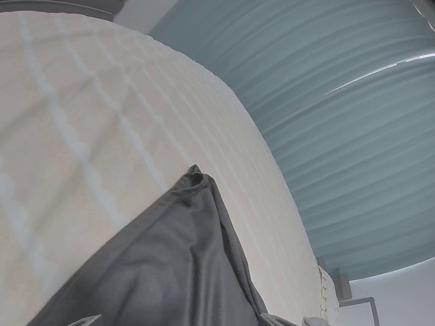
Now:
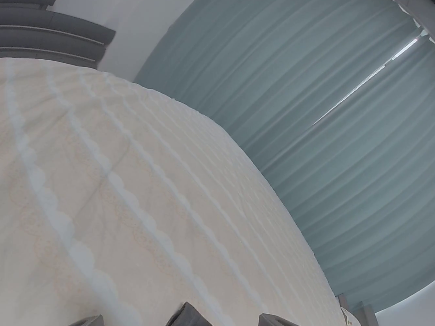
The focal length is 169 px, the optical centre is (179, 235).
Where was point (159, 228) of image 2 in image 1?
[197, 135]
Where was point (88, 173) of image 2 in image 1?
[163, 101]
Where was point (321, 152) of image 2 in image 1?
[319, 126]
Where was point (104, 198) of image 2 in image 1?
[173, 114]
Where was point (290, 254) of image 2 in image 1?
[273, 192]
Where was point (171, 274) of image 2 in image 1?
[203, 155]
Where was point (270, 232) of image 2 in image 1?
[259, 170]
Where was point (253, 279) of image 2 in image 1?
[244, 183]
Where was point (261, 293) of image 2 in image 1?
[248, 193]
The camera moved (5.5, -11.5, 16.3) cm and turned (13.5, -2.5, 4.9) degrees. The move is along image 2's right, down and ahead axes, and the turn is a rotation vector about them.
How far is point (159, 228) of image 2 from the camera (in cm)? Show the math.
Match in image 1: (197, 135)
Lens distortion: too large to triangulate
Estimated depth ≈ 17.4 cm
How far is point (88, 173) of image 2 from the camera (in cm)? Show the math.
Match in image 1: (163, 101)
Lens distortion: too large to triangulate
Estimated depth ≈ 14.9 cm
